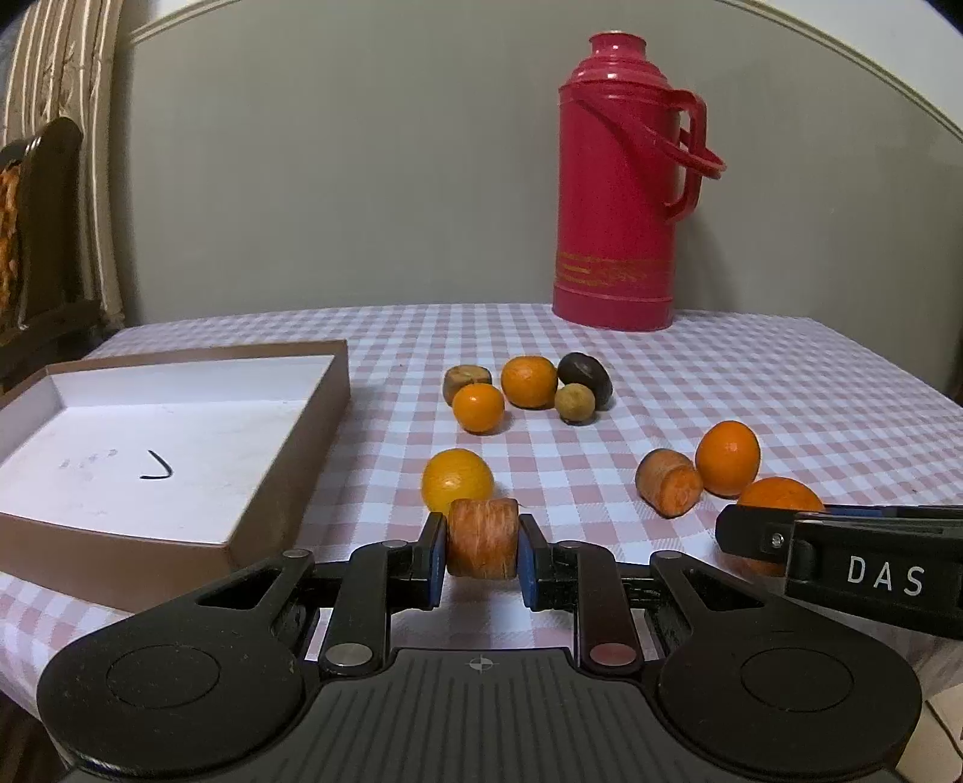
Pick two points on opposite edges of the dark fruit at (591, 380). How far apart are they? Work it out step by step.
Physical size ≈ 4.1 cm
Edges: (562, 359), (611, 394)
Size in pixels = √((611 - 562)² + (394 - 359)²) = 60 px
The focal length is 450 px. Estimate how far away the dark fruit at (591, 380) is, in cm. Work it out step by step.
Distance = focal length × physical size / size in pixels = 450 × 4.1 / 60 = 30.7 cm
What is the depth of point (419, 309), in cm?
54.6
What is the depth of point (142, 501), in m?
0.196
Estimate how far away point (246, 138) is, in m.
0.491
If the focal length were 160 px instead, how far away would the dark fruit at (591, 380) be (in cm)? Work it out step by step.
Distance = focal length × physical size / size in pixels = 160 × 4.1 / 60 = 10.9 cm
